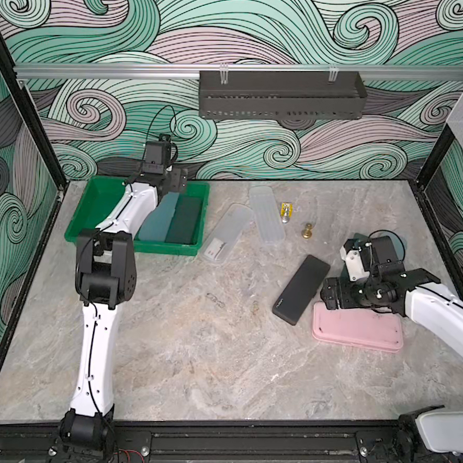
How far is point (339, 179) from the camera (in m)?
1.263
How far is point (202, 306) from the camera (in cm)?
95.8
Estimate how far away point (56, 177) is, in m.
1.233
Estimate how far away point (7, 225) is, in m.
0.982
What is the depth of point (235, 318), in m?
0.935
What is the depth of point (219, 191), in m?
1.219
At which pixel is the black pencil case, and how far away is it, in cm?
(297, 296), 95.6 cm
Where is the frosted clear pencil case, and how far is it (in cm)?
(231, 226), 111.9 cm
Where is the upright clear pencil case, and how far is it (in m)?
(272, 228), 1.107 m
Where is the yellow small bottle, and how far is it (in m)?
(285, 209), 1.101 m
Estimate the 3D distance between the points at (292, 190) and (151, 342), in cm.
63.4
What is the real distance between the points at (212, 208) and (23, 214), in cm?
53.4
